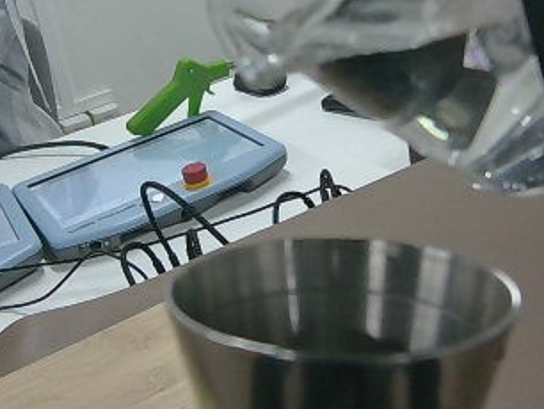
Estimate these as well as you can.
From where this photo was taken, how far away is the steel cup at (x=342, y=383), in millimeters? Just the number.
139

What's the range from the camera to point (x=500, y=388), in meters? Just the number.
0.46

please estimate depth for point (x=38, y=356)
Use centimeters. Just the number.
55

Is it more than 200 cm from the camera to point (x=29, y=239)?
No

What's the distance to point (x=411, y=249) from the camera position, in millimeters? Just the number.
254

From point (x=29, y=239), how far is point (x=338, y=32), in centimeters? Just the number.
80

